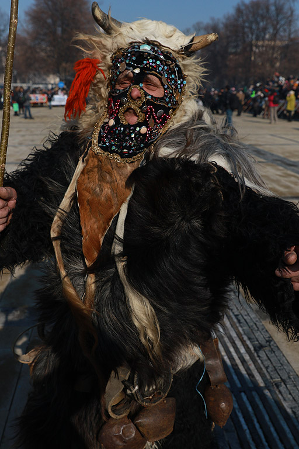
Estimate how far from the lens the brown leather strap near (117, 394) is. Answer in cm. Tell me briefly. It's 112.6 cm away.
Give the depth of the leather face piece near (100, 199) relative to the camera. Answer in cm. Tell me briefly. Maybe 115.0 cm.
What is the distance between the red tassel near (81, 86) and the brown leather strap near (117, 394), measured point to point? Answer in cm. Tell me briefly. Straight line: 64.3 cm.
